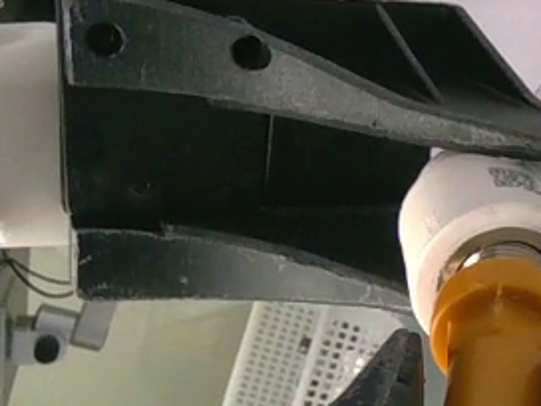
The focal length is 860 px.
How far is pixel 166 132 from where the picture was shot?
0.771ft

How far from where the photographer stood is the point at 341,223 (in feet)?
0.788

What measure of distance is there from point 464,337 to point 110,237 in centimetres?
11.2

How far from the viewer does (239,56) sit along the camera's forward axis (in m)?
0.209

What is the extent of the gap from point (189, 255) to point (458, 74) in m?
0.083

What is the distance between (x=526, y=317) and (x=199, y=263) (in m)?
0.103

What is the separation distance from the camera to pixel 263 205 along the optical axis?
0.247 meters

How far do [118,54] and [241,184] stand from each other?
0.050 meters

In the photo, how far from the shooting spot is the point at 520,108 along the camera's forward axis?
19.7 cm

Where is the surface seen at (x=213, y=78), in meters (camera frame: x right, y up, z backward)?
(-0.012, 0.029, -0.209)

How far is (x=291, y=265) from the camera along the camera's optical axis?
22.1 cm

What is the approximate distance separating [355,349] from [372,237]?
67.9 centimetres

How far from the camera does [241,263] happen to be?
0.740ft

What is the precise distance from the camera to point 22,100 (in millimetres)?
234

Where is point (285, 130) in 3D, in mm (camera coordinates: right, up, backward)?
(5, 20, -241)

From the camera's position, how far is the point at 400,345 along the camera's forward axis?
130 millimetres

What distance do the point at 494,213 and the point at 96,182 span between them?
11.2cm

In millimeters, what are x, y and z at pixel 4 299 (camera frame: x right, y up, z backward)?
(-236, -91, -874)
